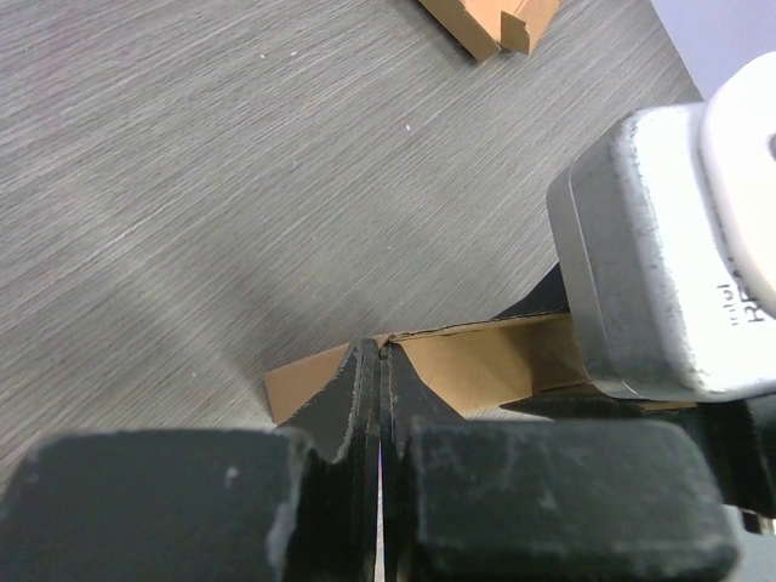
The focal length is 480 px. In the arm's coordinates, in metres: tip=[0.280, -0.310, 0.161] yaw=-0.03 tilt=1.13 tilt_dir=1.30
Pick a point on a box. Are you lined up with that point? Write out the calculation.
Box: at (489, 27)
Where the gripper would land, going straight down: (280, 366)
Error right in the image ~ 0.154 m
Error up in the image ~ 0.266 m
Image right, in the arm's axes = (cos(yaw), sin(yaw)) = (cos(-0.03), sin(-0.03)) = (1.000, -0.030)
Image up, in the arm's axes = (-sin(yaw), cos(yaw)) = (0.030, 1.000)
Move = error right * image right + error up * image up = 0.154 * (1.000, -0.030) + 0.266 * (0.030, 1.000) = (0.162, 0.261) m
Target = tip + move = (0.280, -0.310) + (0.162, 0.261) = (0.442, -0.049) m
Distance to move = sqrt(0.162**2 + 0.261**2) = 0.307 m
Lined up (within 0.02 m)? 0.307 >= 0.02, so no
